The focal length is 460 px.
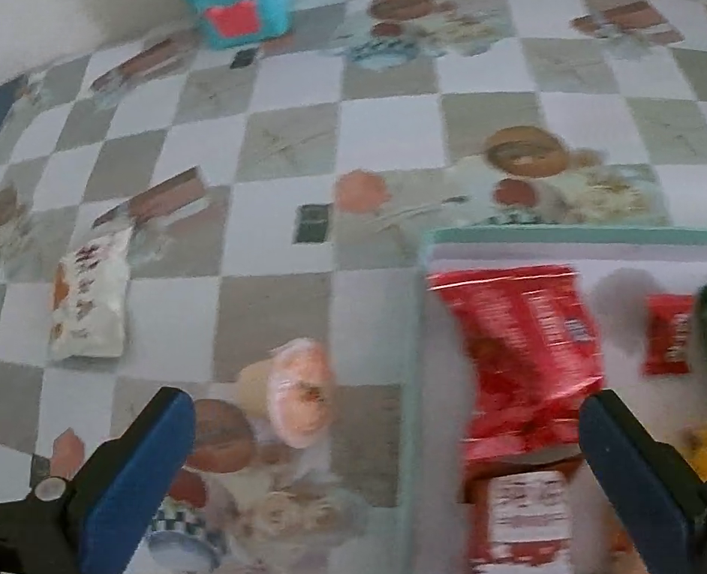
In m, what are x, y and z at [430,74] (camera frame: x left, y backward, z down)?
(-0.052, -0.292, -0.146)

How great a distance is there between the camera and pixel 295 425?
0.197 m

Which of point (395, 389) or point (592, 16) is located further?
point (592, 16)

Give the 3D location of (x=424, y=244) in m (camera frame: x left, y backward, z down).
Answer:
(-0.033, -0.213, -0.020)

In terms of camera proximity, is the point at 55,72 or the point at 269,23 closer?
the point at 269,23

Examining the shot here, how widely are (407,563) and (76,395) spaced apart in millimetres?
215

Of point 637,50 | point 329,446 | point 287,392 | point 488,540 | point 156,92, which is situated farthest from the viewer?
point 156,92

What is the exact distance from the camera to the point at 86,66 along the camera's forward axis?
1.223 feet

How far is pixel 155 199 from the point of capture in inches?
11.44

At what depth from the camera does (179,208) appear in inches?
11.17

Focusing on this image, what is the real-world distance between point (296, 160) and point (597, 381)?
0.213m

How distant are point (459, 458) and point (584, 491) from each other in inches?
2.50

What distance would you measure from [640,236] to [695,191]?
78 millimetres

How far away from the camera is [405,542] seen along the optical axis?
0.628 ft

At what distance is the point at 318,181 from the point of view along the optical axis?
273 mm

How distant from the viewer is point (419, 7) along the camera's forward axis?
32.1 centimetres

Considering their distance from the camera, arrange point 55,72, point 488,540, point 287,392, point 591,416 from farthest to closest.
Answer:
point 55,72 > point 287,392 > point 488,540 > point 591,416

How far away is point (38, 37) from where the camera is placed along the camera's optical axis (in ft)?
1.201

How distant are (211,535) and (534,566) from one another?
156mm

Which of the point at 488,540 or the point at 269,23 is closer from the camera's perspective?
the point at 488,540

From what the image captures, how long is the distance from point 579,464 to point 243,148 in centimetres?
27.0

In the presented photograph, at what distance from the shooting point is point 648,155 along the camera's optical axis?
0.794 feet

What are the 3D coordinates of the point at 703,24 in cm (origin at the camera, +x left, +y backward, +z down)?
(-30.8, -27.1, -22.9)
